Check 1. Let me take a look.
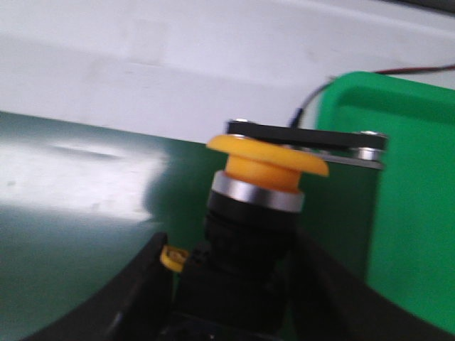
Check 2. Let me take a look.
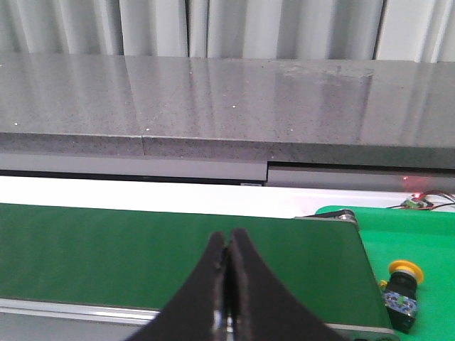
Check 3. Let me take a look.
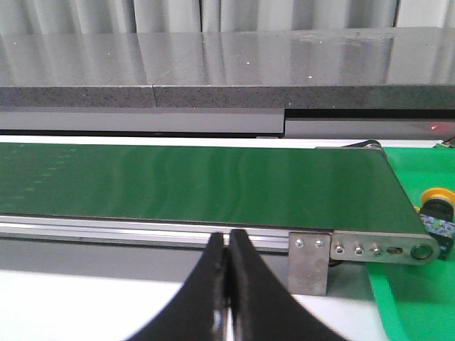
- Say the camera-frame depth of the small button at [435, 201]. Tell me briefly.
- Estimated at 38.4 cm.
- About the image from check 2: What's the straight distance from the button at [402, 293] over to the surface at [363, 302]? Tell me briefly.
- Around 8.8 cm.
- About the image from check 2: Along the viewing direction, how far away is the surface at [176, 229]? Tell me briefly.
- 43.6 cm.
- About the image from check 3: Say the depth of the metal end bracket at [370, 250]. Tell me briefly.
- Around 28.6 cm.
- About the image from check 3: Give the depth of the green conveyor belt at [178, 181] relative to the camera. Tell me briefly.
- Approximately 36.9 cm.
